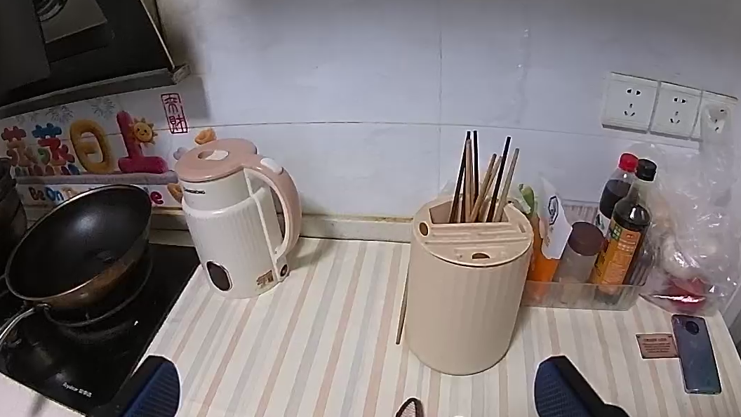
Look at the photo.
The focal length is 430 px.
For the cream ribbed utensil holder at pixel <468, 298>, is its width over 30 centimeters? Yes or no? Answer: No
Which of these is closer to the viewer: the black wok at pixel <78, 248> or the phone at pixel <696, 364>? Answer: The phone
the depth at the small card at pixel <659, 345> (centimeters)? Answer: 53.3 centimeters
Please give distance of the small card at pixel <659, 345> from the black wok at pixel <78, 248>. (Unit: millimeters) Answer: 1041 millimeters
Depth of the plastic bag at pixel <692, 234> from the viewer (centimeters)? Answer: 50.6 centimeters
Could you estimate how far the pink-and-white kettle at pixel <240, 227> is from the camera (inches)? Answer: 24.5 inches
